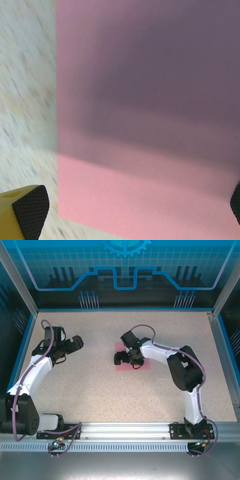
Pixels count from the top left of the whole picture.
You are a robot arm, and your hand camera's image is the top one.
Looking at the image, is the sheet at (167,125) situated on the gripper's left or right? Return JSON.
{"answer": "right"}
